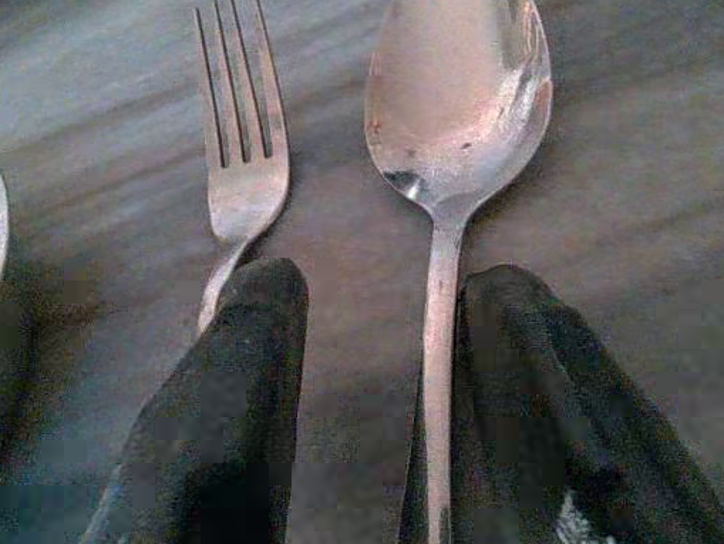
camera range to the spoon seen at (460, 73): 13 cm
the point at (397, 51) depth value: 13 cm
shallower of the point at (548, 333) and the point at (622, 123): The point at (548, 333)
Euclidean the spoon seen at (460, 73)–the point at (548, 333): 7 cm
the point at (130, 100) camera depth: 17 cm
